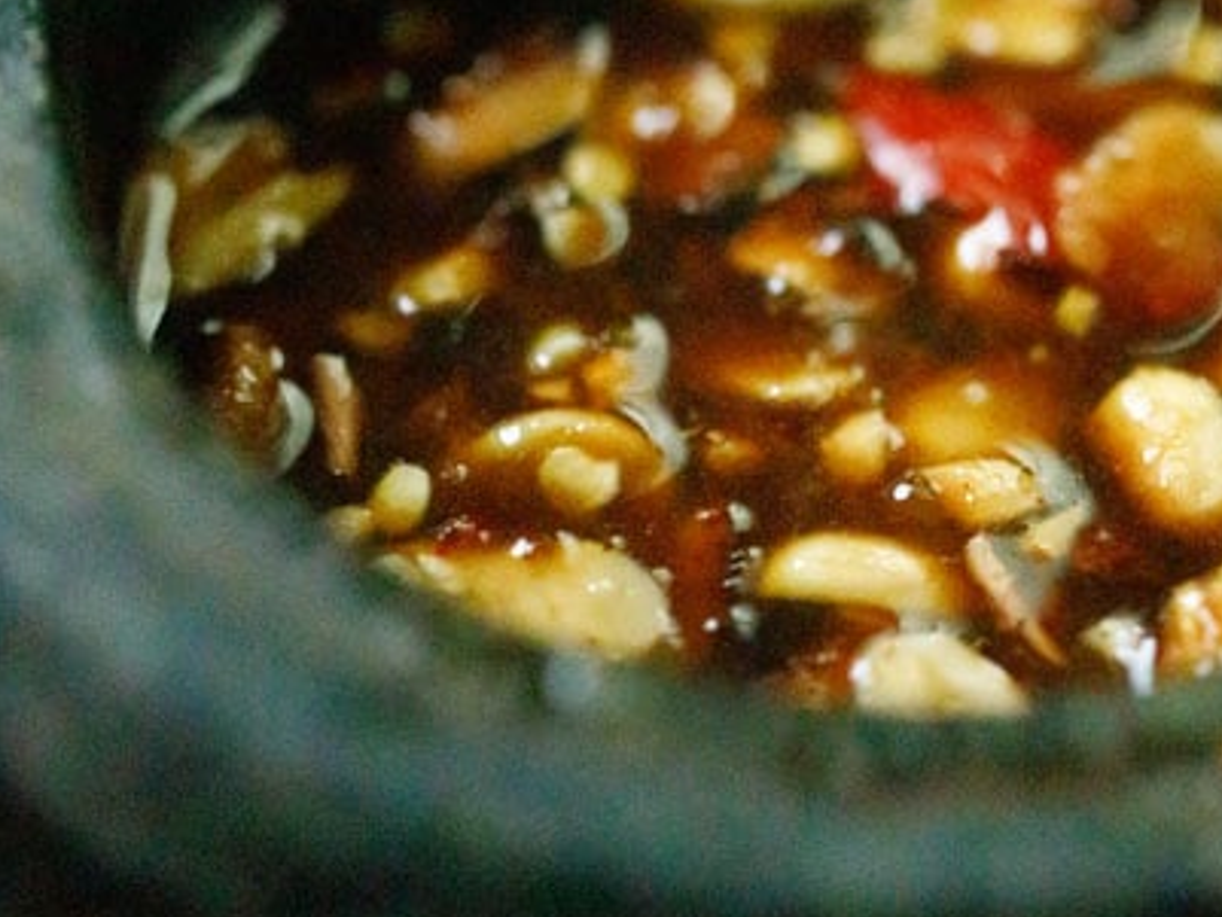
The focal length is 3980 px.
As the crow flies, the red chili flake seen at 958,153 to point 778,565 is 3.5cm.
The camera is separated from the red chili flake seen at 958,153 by 24.6cm.
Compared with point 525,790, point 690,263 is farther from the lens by 6.1cm.
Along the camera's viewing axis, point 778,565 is 22.2cm out.
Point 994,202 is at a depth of 24.3cm.
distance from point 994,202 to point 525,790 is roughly 7.3cm
